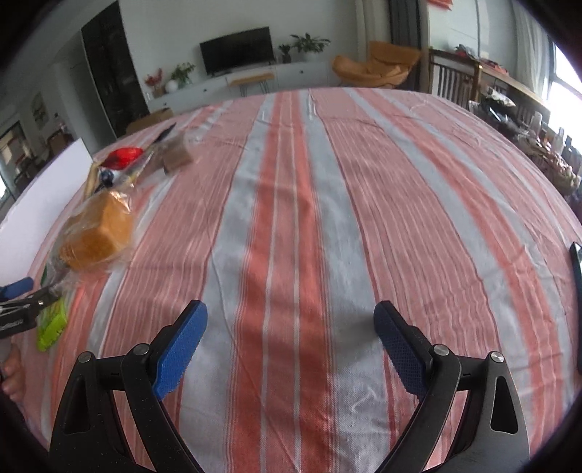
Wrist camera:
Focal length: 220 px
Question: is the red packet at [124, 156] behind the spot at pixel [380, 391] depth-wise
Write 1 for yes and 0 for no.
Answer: 1

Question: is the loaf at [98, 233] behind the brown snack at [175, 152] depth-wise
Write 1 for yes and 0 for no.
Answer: 0

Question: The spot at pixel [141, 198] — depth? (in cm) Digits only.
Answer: 22.8

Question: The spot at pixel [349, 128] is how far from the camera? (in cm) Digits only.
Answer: 26.7

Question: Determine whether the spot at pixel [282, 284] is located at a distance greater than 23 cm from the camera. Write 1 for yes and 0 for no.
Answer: 0

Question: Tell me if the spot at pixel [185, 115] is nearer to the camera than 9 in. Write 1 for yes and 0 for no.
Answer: 0

